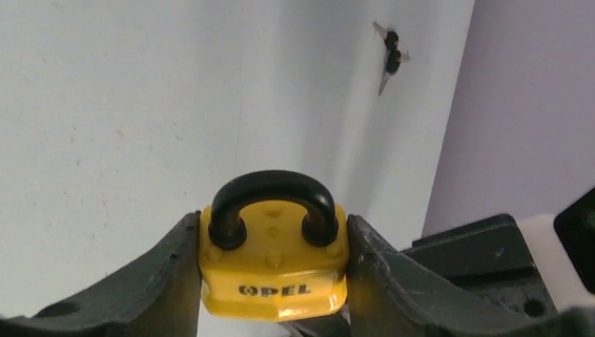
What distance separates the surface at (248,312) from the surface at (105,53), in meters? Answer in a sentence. Taking depth into account, the surface at (248,312) and the surface at (105,53) are 0.26m apart.
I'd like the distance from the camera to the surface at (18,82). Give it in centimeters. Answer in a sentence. The distance from the camera to the surface at (18,82) is 29cm.
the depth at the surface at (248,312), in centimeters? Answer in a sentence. The distance from the camera to the surface at (248,312) is 14cm.
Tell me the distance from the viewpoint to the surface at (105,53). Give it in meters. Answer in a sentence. The estimated depth of the surface at (105,53) from the camera is 0.33m.
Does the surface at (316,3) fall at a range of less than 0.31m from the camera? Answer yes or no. No.
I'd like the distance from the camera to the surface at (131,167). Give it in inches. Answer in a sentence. From where the picture was taken, the surface at (131,167) is about 14in away.
